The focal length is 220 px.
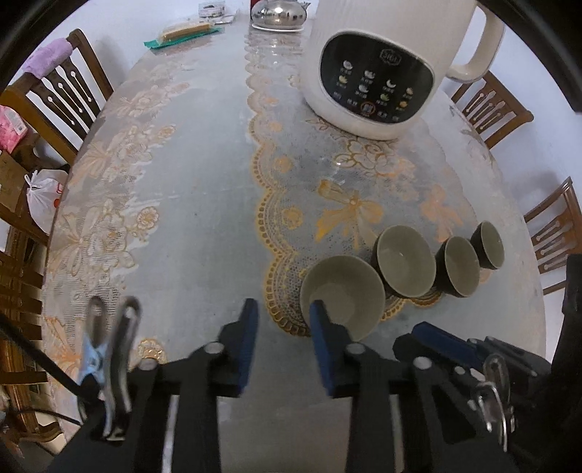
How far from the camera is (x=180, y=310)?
0.152m

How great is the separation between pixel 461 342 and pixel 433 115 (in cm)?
42.5

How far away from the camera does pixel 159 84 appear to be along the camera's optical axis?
0.253 metres

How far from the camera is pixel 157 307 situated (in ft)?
0.492

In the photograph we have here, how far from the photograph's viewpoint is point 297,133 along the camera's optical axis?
0.740 ft

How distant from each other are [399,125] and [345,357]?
0.794 ft

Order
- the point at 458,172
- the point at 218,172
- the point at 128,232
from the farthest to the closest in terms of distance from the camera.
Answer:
1. the point at 458,172
2. the point at 218,172
3. the point at 128,232

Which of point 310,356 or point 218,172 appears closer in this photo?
point 310,356

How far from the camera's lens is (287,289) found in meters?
0.167

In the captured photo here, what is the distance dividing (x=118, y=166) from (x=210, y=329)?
20.7 cm

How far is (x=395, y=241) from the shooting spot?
0.165 meters

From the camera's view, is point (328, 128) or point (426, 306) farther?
point (328, 128)

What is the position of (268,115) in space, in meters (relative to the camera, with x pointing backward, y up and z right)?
(-0.233, 0.160, -0.016)

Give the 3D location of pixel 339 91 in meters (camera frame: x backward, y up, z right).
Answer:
(-0.177, 0.157, 0.057)

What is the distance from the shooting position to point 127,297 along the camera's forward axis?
5.84 inches

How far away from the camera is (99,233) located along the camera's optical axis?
16.3 cm

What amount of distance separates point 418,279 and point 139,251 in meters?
0.233

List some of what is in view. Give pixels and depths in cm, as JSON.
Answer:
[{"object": "large bowl", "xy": [406, 260], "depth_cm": 17.3}, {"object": "smaller bowl", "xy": [458, 266], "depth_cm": 17.7}, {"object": "table", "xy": [189, 204], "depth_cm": 18.2}, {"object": "cream cooker", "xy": [378, 69], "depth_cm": 13.7}]
